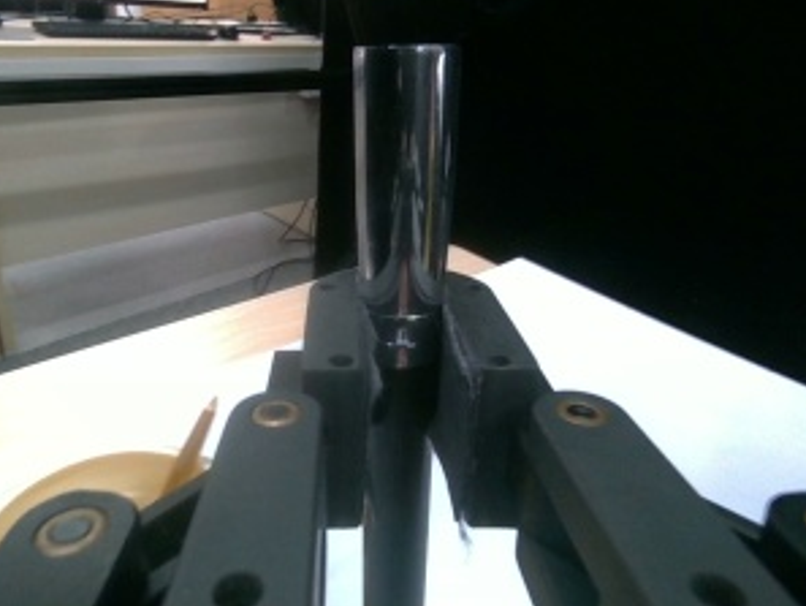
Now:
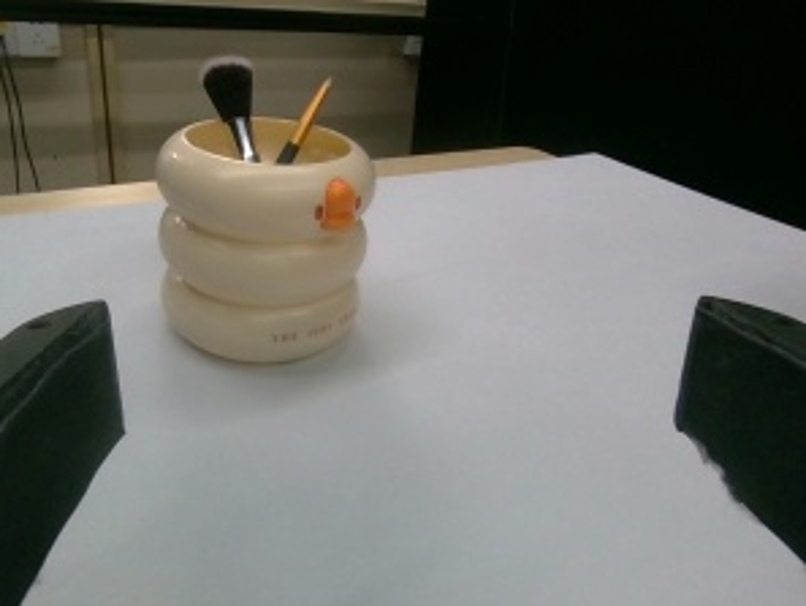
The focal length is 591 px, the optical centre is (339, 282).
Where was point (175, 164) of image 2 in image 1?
out of view
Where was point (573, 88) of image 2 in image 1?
[478, 140]
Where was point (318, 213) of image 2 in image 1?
out of view
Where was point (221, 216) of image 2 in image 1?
out of view
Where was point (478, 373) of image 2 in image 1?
out of view
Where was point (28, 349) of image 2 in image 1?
on the gripper
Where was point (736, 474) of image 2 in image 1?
on the gripper
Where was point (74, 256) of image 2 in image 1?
out of view
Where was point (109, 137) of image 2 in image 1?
out of view
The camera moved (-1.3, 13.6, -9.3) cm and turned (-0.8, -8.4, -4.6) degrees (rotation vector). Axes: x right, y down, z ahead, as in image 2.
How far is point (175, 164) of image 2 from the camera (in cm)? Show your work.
Same point in image 1: out of view, so can't triangulate
Depth by eye ≈ 25.3 cm
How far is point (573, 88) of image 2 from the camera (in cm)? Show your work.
Same point in image 1: (478, 140)
Lens distortion: small
Without the rotation = (478, 140) rotated by (0.8, 8.4, 4.6) degrees = (586, 140)
Parallax in y = 140 - 88 = 52 px
Pixels from centre = 140 - 282 = -142 px
Depth = (focal length * move down - pixels from centre * move ahead) / parallax = (591 * 13.6 - (-142) * (-9.3)) / 52 = (8037.6 - 1320.6) / 52 = 6717 / 52 = 129.2 cm
